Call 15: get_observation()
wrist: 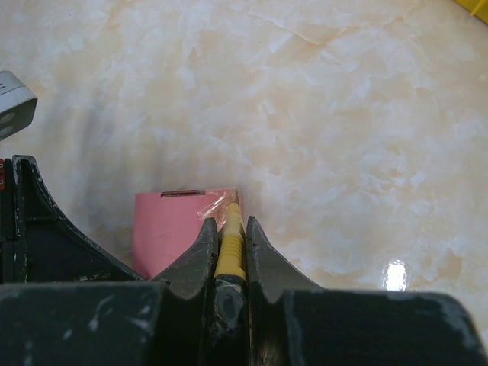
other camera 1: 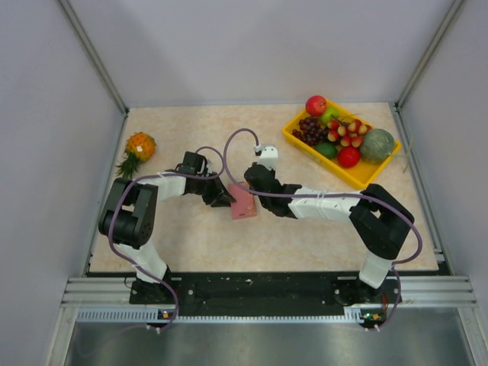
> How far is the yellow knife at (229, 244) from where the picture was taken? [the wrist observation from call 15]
approx. 11.6 cm
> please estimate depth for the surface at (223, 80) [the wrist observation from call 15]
approx. 26.4 cm
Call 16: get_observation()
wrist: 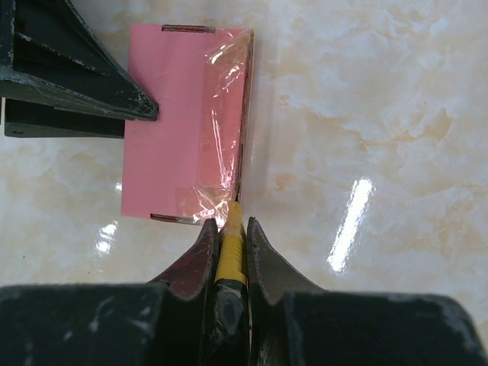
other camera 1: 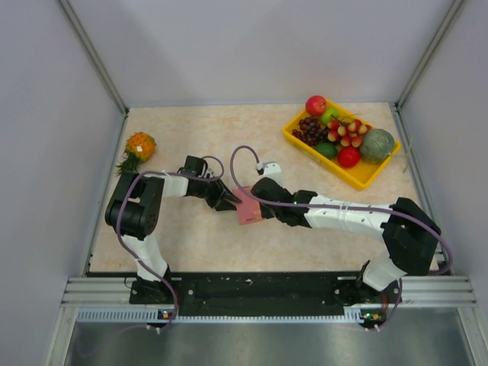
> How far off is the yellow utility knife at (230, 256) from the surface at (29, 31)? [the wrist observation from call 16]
approx. 15.7 cm
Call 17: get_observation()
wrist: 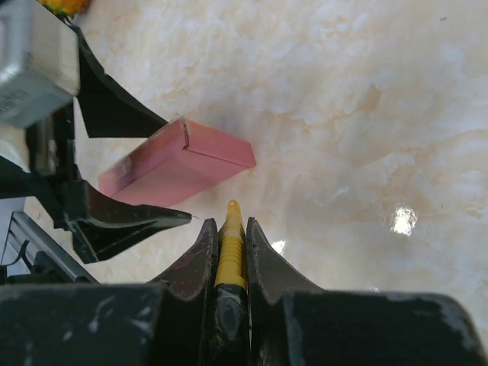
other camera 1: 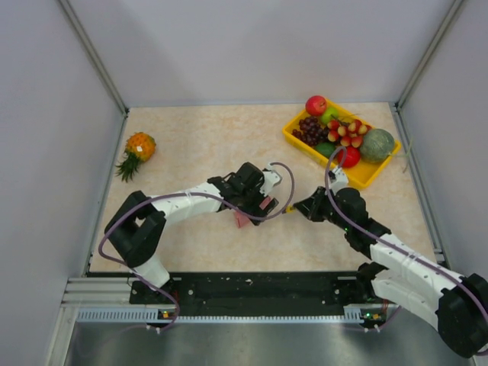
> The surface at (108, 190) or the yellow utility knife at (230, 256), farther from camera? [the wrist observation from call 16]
the surface at (108, 190)
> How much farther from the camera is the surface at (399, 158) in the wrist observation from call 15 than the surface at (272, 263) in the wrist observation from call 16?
13.6 cm
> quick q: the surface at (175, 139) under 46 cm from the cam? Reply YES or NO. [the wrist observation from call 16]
YES
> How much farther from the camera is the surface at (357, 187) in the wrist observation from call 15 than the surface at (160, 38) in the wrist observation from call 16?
3.9 cm
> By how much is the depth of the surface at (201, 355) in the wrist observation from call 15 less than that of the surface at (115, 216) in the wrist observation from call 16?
16.4 cm
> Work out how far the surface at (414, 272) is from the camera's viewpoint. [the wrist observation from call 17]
approx. 18.8 cm
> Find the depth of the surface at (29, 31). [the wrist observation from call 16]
approx. 15.3 cm
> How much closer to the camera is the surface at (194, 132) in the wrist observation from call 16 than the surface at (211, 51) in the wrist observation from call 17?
13.4 cm
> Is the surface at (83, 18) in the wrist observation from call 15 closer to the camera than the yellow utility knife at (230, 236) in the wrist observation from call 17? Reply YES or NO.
NO
